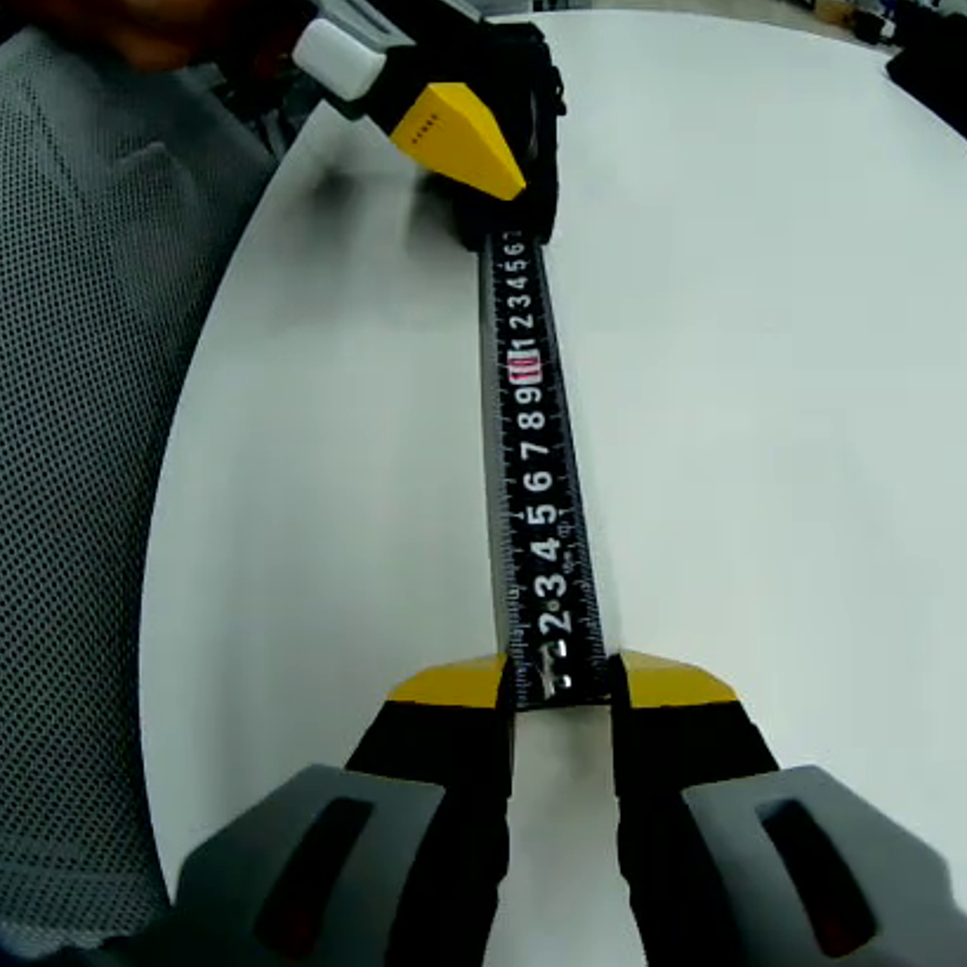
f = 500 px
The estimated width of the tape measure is 1 inch.
